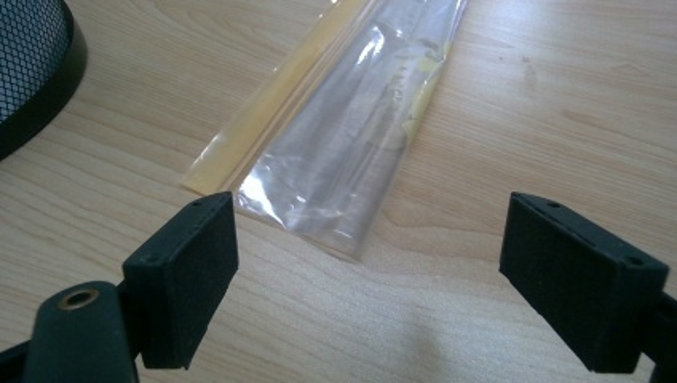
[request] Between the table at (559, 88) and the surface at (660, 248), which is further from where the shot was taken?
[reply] the table at (559, 88)
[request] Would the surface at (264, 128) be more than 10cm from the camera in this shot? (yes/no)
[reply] yes
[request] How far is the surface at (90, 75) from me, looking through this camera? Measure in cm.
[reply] about 21.4cm
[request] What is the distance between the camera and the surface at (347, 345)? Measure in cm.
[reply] about 13.2cm
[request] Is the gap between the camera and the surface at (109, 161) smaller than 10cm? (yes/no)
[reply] no
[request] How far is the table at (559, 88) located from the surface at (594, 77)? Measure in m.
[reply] about 0.029m
